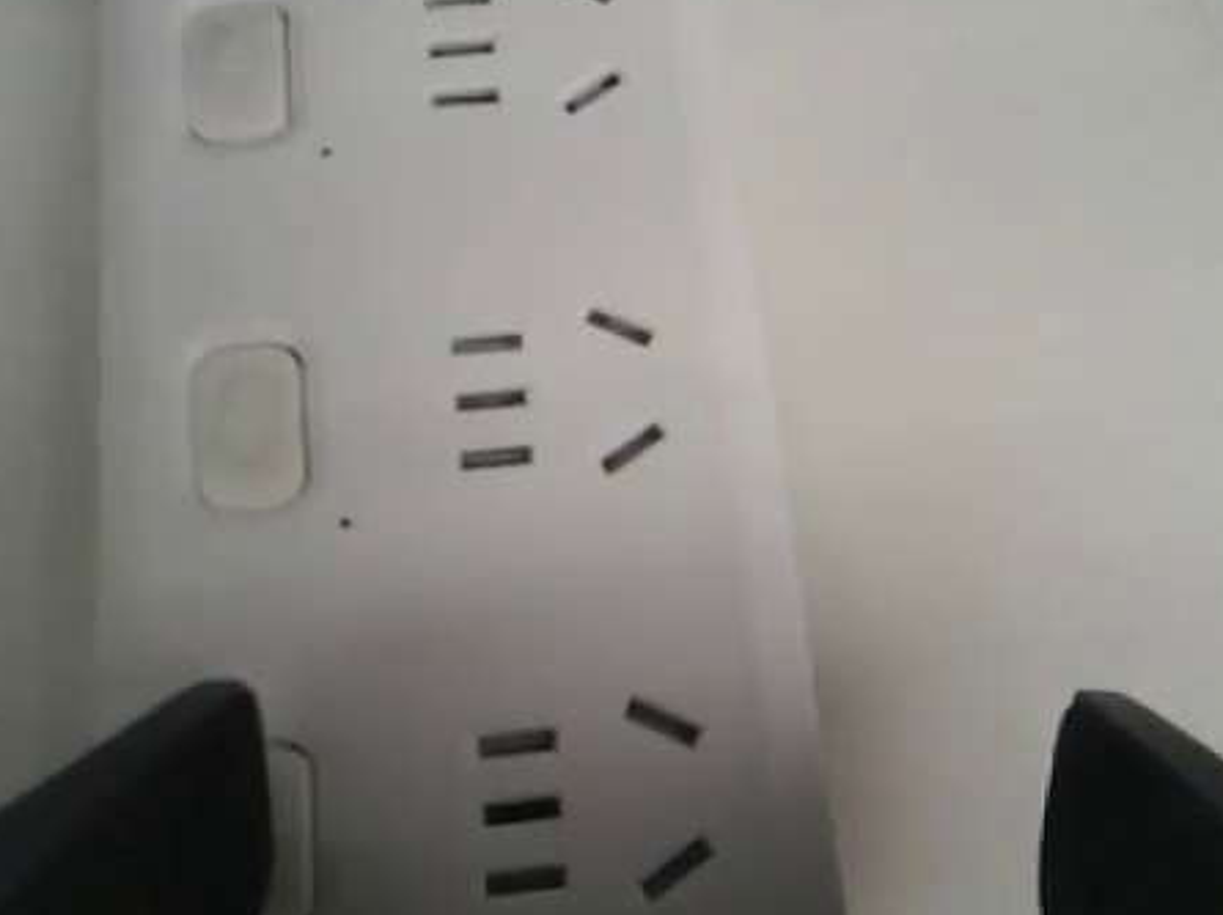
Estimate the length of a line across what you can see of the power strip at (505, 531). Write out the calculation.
Physical size ≈ 6.9 cm
Endpoints: (103, 589), (778, 493)
Size in pixels = √((778 − 103)² + (589 − 493)²) = 682 px
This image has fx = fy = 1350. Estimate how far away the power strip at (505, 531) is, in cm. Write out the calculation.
Depth = focal length × physical size / size in pixels = 1350 × 6.9 / 682 = 13.7 cm
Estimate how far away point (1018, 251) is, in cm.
17.9
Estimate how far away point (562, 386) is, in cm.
14.3
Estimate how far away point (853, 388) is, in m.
0.172
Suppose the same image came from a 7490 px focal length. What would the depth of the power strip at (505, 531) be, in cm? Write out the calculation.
Depth = focal length × physical size / size in pixels = 7490 × 6.9 / 682 = 75.8 cm
